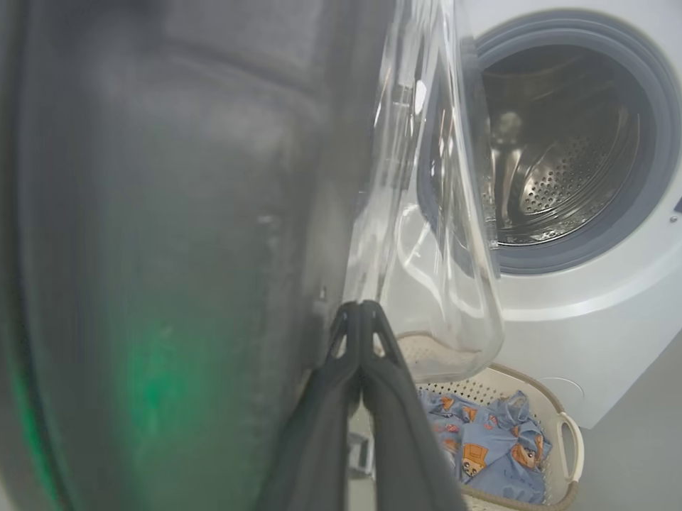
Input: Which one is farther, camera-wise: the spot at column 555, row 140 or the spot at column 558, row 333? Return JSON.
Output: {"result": "spot at column 558, row 333"}
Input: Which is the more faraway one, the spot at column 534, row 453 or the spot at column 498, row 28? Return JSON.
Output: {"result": "spot at column 534, row 453"}
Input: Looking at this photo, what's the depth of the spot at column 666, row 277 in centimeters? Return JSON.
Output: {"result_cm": 43.3}
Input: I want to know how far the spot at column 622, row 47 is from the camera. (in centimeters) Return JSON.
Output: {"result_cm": 34.0}
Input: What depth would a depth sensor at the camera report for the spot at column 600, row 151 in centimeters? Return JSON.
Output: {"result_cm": 40.9}
